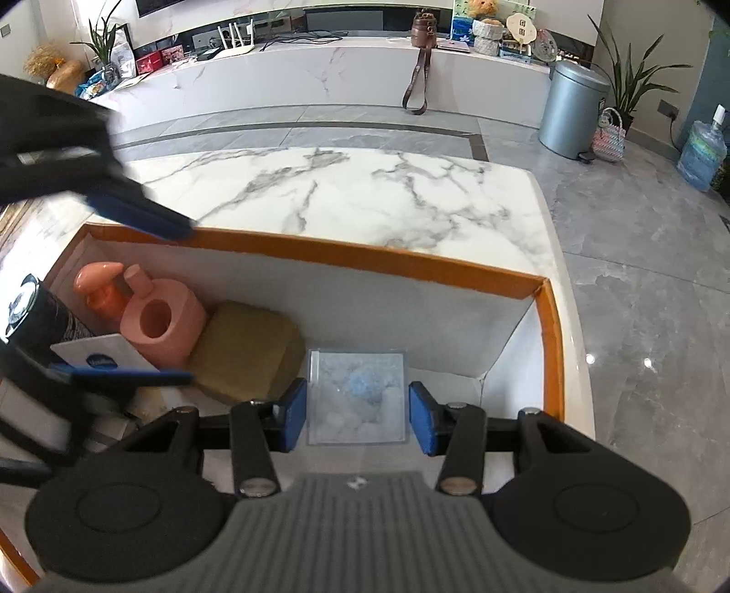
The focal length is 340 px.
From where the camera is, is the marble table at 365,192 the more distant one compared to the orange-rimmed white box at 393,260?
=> Yes.
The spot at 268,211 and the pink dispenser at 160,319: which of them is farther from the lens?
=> The spot at 268,211.
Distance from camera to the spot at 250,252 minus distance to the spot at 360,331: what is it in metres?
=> Roughly -0.036 m.
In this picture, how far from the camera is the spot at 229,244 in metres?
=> Roughly 0.169 m.
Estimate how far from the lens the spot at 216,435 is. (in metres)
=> Roughly 0.083 m.
